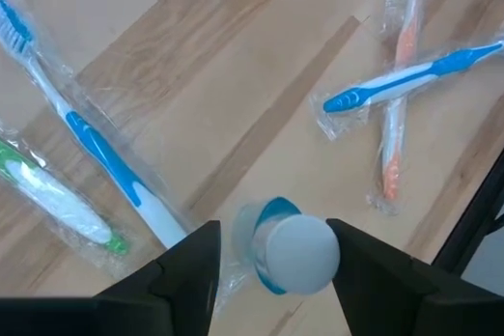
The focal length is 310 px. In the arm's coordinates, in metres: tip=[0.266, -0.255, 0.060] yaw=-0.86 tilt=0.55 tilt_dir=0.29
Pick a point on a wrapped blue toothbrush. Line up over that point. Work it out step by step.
Wrapped blue toothbrush: at (119, 172)
Spot straight below the gripper: (277, 231)
Offset right in the image ≈ -0.064 m
Offset up in the image ≈ 0.029 m
Image right, in the arm's axes = (cos(yaw), sin(yaw)) = (cos(-0.86), sin(-0.86)) = (0.652, -0.758)
Image up, in the arm's axes = (-sin(yaw), cos(yaw)) = (0.758, 0.652)
Move = offset right * image right + offset up * image up = -0.064 * (0.652, -0.758) + 0.029 * (0.758, 0.652) = (-0.020, 0.067) m
Goal = tip + move = (0.266, -0.255) + (-0.020, 0.067) = (0.246, -0.188) m
Length of the move = sqrt((-0.020)^2 + 0.067^2) = 0.070 m
Lined up before moving (within 0.02 m)? 0.070 >= 0.02, so no
